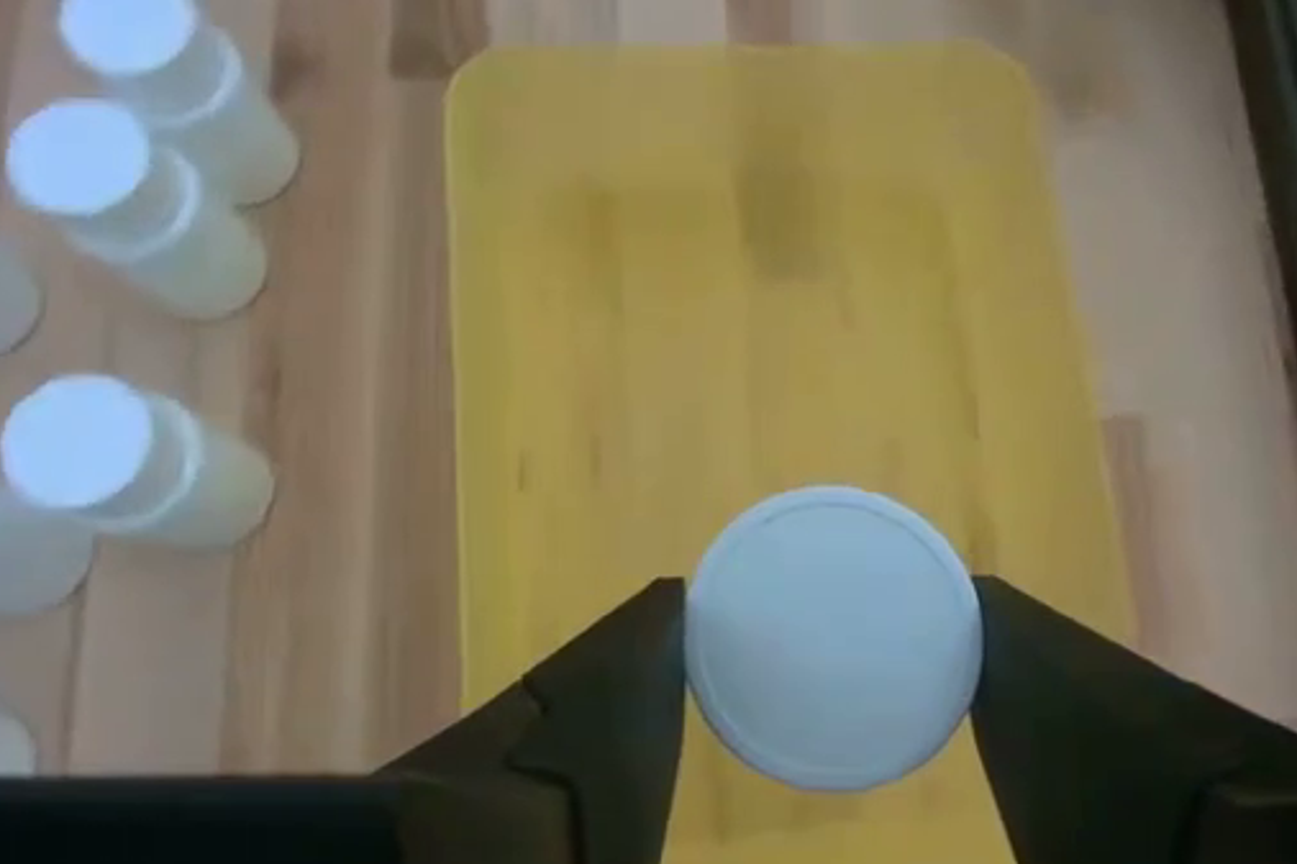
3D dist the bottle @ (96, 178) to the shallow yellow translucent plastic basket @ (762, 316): 8.2 inches
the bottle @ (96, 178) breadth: 1.5 inches
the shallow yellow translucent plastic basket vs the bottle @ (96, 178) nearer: the bottle
